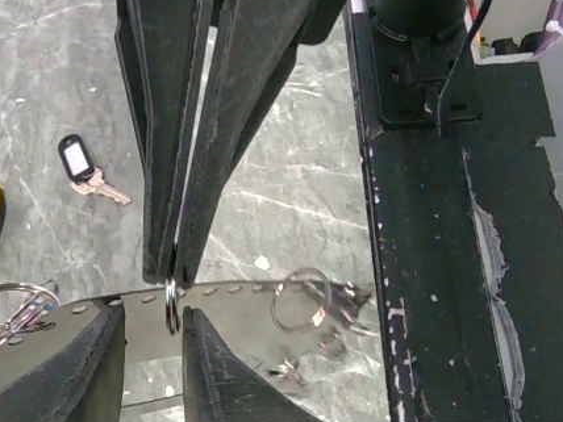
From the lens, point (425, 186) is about 16.3 in away.
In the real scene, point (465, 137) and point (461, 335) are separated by 5.6 in, point to point.
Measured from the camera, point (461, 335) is 14.4 in away.
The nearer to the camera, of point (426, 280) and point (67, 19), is point (426, 280).
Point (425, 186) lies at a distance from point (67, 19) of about 13.9 in.
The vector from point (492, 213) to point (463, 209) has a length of 0.7 in.
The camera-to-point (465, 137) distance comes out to 16.9 in.
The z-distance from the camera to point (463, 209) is 15.9 in.
